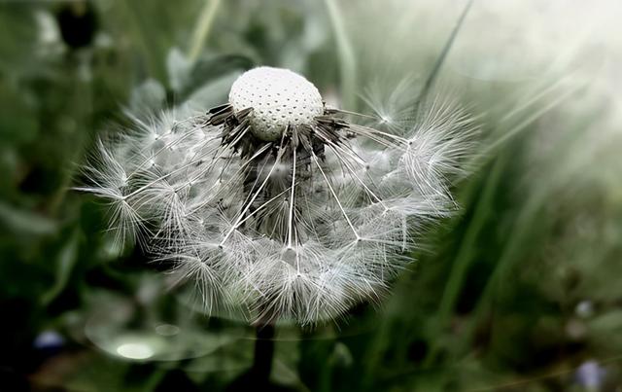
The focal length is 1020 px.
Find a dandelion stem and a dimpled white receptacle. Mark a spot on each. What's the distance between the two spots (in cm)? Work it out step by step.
Dandelion stem: at (262, 354), depth ≈ 13.1 cm
Dimpled white receptacle: at (275, 100), depth ≈ 11.6 cm
Offset in the image plane ≈ 3.1 cm
Depth offset = 13.1 − 11.6 = 1.5 cm
Total distance = √(offset in the image plane² + depth offset²) = √(3.1² + 1.5²) = 3.4 cm
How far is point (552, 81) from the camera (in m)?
0.159
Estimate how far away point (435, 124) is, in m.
0.133
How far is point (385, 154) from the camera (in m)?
0.132
